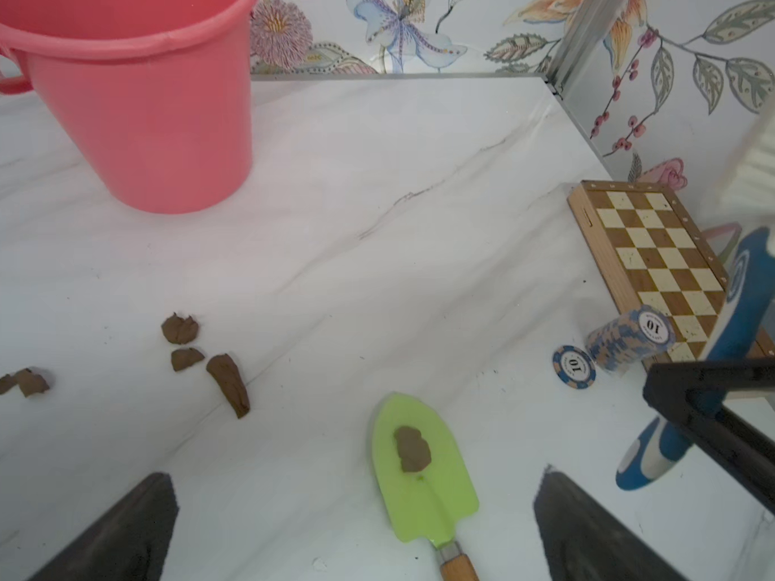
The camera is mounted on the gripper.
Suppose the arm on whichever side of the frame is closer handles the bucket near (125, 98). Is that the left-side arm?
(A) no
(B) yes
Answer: (B)
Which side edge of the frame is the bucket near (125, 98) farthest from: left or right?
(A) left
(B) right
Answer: (B)
